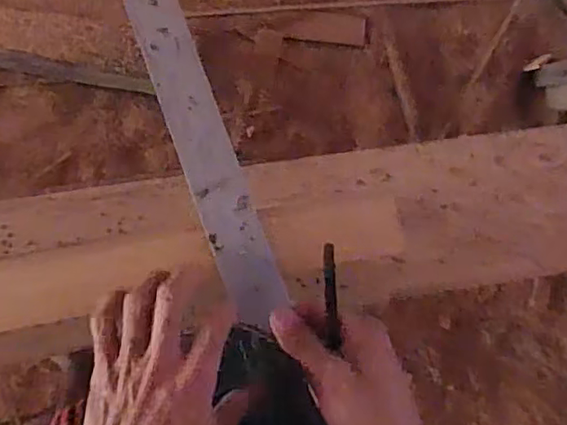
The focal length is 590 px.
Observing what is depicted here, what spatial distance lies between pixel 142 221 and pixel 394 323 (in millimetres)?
900

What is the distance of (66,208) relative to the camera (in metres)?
0.54

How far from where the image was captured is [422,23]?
128.4cm

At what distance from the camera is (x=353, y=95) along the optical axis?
126.8cm

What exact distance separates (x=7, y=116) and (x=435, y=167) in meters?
0.91

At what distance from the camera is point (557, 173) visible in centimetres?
59.3

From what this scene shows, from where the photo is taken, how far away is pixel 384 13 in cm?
127.6

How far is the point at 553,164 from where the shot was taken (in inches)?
23.33

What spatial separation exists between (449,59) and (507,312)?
598mm

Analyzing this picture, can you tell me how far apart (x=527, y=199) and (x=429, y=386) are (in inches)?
34.44

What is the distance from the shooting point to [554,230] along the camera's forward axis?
0.59m

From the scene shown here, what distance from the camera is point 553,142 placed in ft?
1.93

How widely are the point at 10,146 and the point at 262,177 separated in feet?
2.61

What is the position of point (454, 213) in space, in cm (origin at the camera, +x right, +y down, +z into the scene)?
(16.6, -0.2, 58.1)

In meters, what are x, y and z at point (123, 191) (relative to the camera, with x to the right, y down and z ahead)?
(-0.149, -0.022, 0.548)

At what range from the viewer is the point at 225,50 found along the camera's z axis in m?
1.23

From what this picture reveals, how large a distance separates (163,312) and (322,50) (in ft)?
3.15

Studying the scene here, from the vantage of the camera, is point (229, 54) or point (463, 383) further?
point (463, 383)

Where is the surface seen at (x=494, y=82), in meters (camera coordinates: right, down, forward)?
(0.481, -0.303, 1.334)
